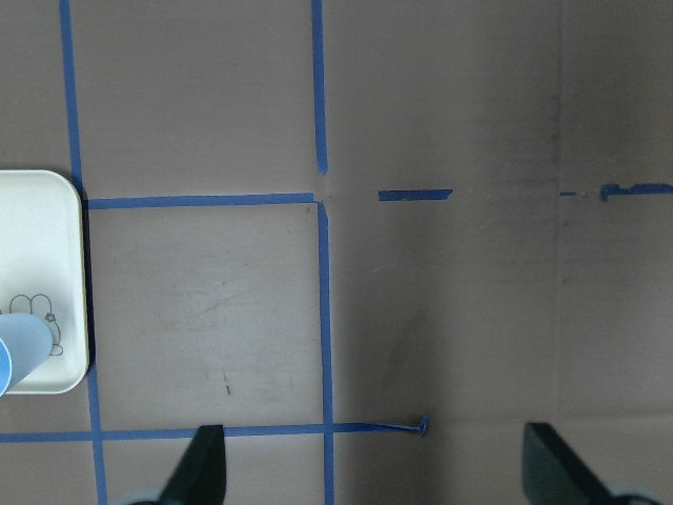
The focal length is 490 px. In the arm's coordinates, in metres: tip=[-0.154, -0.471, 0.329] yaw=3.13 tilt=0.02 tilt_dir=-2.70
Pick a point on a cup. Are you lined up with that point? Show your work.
Cup: at (24, 331)
Where the gripper would land: (346, 278)
Offset right in the picture ≈ -0.300 m
Offset up in the picture ≈ -0.038 m
Picture right, in the arm's axes = (cos(yaw), sin(yaw)) = (cos(3.13), sin(3.13)) = (-1.000, 0.012)
Picture up, in the arm's axes = (-sin(yaw), cos(yaw)) = (-0.012, -1.000)
Move = offset right * picture right + offset up * picture up = -0.300 * (-1.000, 0.012) + (-0.038) * (-0.012, -1.000) = (0.300, 0.034) m
Goal = tip + move = (-0.154, -0.471) + (0.300, 0.034) = (0.146, -0.437) m
Distance to move = sqrt(0.300^2 + 0.034^2) = 0.302 m
Lined up (within 0.02 m)? 0.302 >= 0.02, so no
